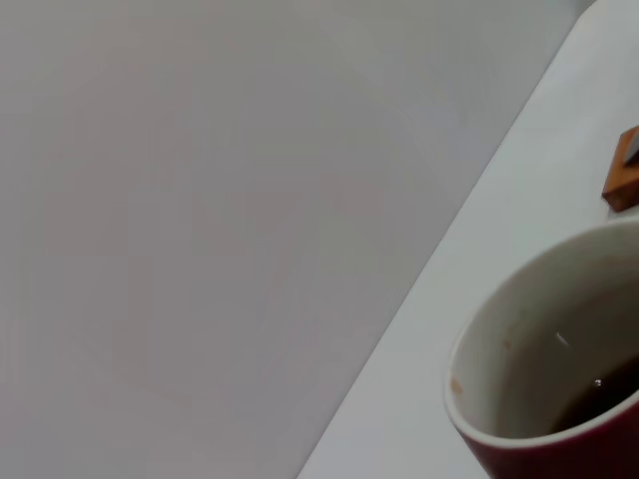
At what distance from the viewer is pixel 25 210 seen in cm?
37.7

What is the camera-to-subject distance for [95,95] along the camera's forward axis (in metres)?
0.40

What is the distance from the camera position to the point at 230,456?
1.450 feet

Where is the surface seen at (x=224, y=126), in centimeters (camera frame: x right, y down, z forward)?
(-6.6, -8.6, 45.3)

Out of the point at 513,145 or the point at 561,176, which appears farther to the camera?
the point at 513,145

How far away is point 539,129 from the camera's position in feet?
1.91

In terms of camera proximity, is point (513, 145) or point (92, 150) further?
point (513, 145)

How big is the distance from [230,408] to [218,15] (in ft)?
0.95

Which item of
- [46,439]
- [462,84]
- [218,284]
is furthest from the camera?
[462,84]

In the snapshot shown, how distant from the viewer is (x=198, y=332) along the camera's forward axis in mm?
434

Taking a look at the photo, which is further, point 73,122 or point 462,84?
point 462,84

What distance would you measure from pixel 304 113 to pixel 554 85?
0.29m

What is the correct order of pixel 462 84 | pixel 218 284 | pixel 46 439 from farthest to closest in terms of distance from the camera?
pixel 462 84, pixel 218 284, pixel 46 439

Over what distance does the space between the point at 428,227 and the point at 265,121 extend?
187mm

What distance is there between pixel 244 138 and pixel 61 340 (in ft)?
0.63

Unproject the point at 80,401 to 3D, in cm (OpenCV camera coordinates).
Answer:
(-14.6, 10.1, 38.7)

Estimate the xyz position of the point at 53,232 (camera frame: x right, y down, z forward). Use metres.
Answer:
(-0.163, -0.006, 0.385)

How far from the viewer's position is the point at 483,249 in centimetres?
49.9

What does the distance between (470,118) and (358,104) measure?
136mm

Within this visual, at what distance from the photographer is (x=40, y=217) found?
382 millimetres

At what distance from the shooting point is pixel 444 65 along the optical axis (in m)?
0.58

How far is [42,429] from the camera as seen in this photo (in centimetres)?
37.4

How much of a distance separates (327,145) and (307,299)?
12.9 centimetres
